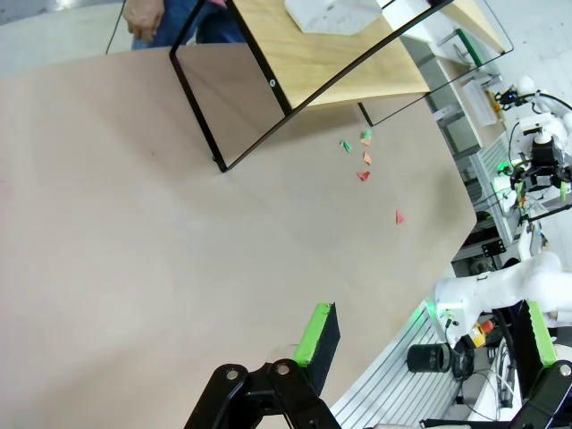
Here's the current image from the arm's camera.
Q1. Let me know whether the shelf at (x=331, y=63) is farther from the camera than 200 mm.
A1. Yes

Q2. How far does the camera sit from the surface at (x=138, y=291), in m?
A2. 0.325 m, roughly.

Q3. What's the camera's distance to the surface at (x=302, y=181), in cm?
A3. Depth: 60.7 cm.

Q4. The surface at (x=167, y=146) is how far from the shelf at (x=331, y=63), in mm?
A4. That's roughly 251 mm.

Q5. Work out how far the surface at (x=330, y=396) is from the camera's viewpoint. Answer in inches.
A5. Looks like 18.9 in.

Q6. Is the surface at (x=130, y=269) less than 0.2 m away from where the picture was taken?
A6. No

